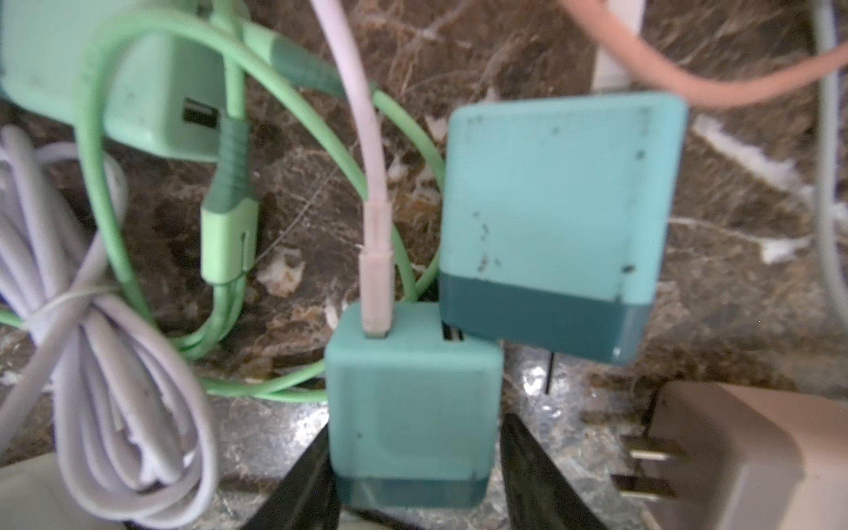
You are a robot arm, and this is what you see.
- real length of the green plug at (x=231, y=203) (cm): 4.0
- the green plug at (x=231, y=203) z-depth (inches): 2.9
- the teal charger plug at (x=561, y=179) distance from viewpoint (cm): 5.3
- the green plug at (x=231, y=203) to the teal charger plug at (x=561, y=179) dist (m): 0.074
